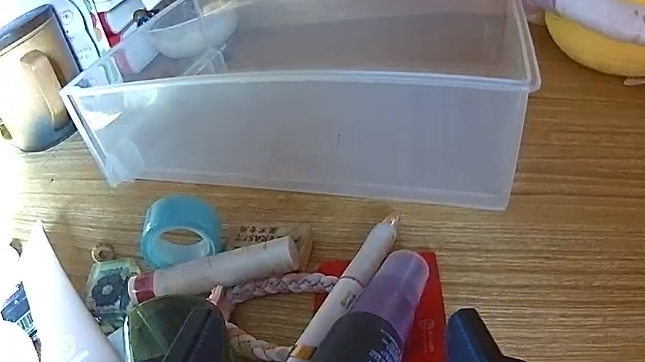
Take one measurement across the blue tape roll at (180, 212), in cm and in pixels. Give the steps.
True span ≈ 3.2 cm
Edges: (169, 196), (187, 261)
Span in the image = √((187 - 169)² + (261 - 196)²) = 67 px
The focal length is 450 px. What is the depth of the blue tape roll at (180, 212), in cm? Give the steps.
Depth = focal length · true span / span in the image = 450 · 3.2 / 67 = 21.5 cm
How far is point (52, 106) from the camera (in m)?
0.30
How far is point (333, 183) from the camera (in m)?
0.23
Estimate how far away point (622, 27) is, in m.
0.20
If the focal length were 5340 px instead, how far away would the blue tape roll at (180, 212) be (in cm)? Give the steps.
Depth = focal length · true span / span in the image = 5340 · 3.2 / 67 = 255.0 cm
